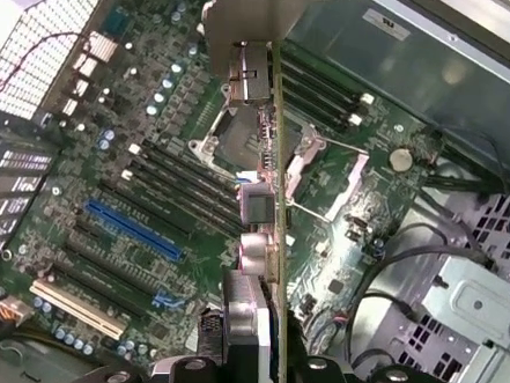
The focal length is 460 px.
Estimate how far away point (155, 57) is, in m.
0.389
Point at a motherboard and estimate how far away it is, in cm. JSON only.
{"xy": [125, 242], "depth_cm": 39.2}
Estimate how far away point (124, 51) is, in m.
0.388
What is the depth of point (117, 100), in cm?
38.0
